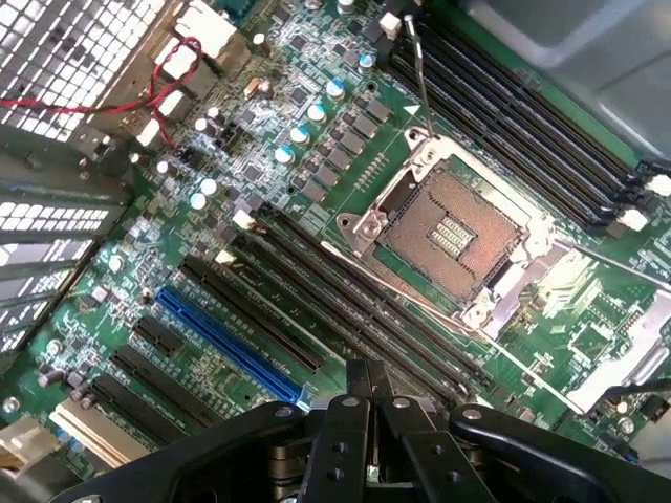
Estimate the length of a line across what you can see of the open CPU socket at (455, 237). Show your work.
Actual size ≈ 8.4 cm
Endpoints: (389, 184), (520, 290)
Apparent size = √((520 − 389)² + (290 − 184)²) = 169 px
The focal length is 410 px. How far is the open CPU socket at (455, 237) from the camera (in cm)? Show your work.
Depth = focal length × actual size ÷ apparent size = 410 × 8.4 ÷ 169 = 20.4 cm
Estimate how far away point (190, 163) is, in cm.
20.5
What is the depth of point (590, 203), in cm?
20.4
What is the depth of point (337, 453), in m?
0.084
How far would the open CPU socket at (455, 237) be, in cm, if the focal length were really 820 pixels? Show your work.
Depth = focal length × actual size ÷ apparent size = 820 × 8.4 ÷ 169 = 40.8 cm
